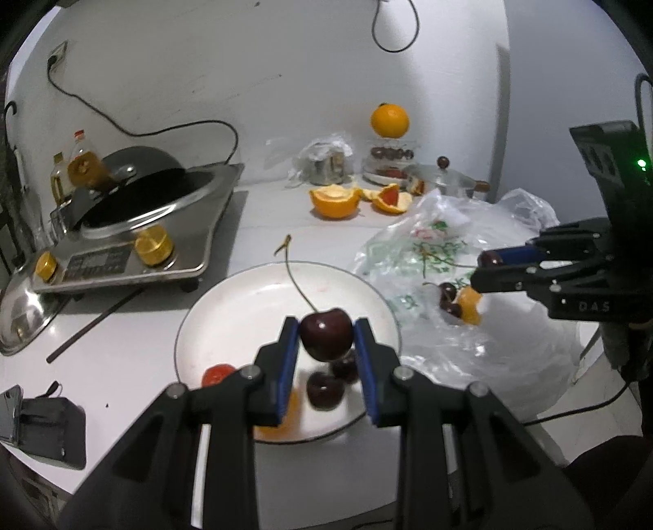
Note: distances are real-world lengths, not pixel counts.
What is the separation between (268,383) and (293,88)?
0.679 m

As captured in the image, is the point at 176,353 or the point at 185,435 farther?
the point at 176,353

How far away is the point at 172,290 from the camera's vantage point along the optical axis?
0.915 feet

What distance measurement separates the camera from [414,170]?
0.497m

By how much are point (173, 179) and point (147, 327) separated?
30.4 cm

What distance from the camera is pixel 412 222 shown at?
10.96 inches

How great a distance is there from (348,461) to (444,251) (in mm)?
305

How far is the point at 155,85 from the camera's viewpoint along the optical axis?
40.9cm

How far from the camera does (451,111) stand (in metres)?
0.663

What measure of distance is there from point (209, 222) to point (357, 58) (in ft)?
2.041

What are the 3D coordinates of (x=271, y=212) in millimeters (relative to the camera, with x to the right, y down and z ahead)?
(-105, -99, 474)

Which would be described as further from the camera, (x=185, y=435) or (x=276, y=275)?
(x=276, y=275)

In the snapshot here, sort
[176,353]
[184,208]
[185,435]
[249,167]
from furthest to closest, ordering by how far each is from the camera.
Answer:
[249,167] > [184,208] > [176,353] > [185,435]

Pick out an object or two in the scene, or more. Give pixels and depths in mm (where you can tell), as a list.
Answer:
- dark stemmed cherry (327, 332): 111 mm
- white plate (229, 310): 233 mm
- dark pouch (49, 424)
- steel lid (21, 314)

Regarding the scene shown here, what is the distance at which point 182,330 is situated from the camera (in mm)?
185

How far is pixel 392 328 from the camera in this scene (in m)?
0.193

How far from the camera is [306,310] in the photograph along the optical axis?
0.799ft

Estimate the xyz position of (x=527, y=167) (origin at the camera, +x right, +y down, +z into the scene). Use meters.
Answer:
(0.573, -0.271, 0.496)
